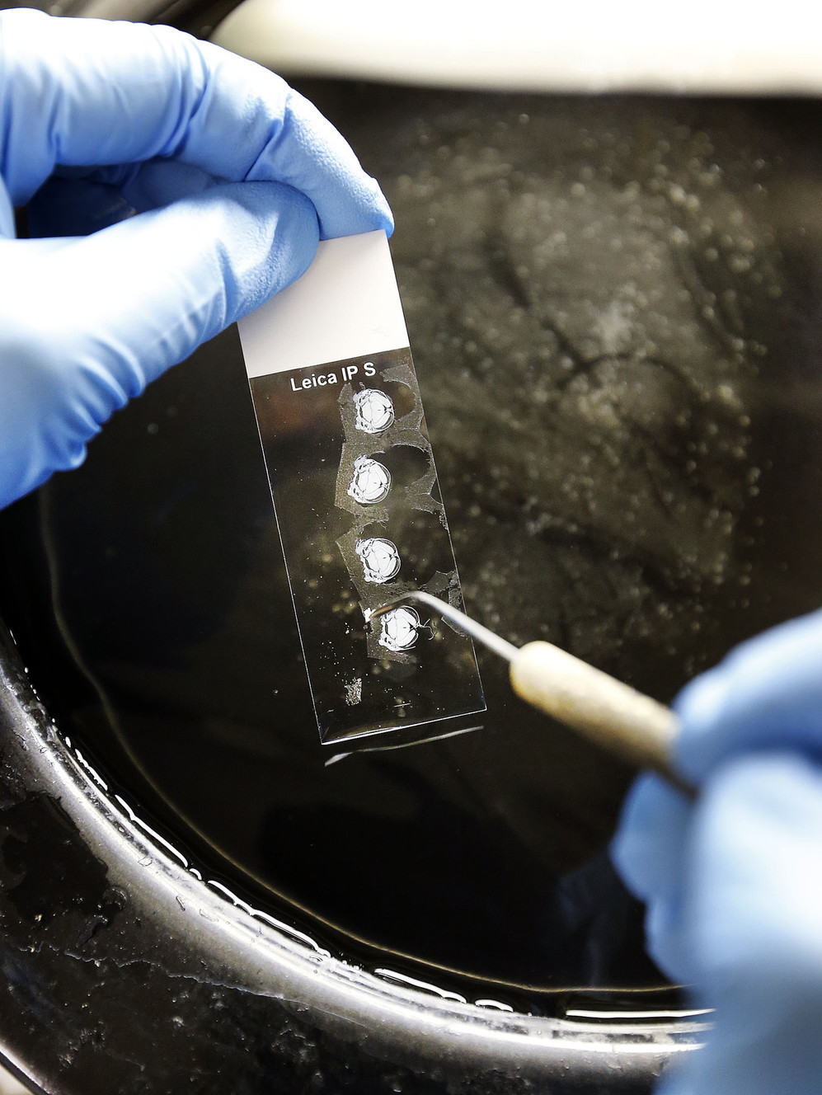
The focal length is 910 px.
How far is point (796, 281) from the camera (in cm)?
18.2
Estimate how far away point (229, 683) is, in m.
0.175
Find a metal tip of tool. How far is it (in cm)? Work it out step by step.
Pixel: (453, 618)
Edge pixels: (392, 597), (515, 647)
Span in pixels = √((515 − 392)² + (647 − 597)²) = 133 px
Physical span ≈ 2.5 cm
Depth = focal length × physical span ÷ span in pixels = 910 × 2.5 ÷ 133 = 17.1 cm
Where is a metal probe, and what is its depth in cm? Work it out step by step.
Pixel: (575, 694)
Edge pixels: (401, 594), (693, 791)
Span in pixels = √((693 − 401)² + (791 − 594)²) = 352 px
Physical span ≈ 4.4 cm
Depth = focal length × physical span ÷ span in pixels = 910 × 4.4 ÷ 352 = 11.4 cm
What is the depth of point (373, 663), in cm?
16.9
